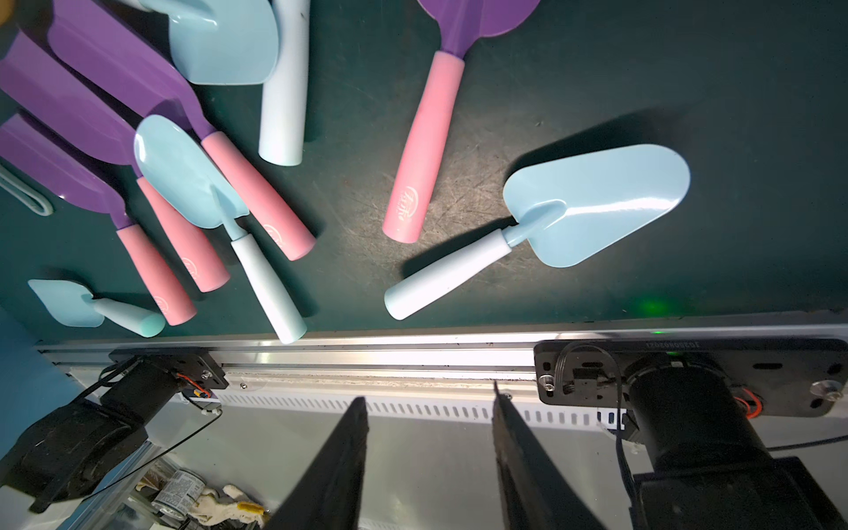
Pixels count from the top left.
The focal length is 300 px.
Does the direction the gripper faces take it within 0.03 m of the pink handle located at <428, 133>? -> no
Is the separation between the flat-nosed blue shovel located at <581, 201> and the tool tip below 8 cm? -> no
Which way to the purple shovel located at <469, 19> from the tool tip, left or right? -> From what I can see, right.
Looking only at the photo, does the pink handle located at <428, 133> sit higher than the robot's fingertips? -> Yes.
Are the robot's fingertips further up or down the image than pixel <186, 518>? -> In the image, the robot's fingertips appear further up.
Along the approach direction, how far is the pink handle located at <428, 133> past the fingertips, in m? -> 0.116 m.
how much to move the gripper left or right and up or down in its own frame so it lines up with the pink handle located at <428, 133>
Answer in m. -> It's 0.001 m right and 0.068 m up in the gripper's frame.
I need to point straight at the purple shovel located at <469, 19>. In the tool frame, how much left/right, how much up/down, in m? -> You'd move 0.021 m right and 0.118 m up.
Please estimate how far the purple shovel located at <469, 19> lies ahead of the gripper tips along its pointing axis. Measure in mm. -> It's 121 mm.
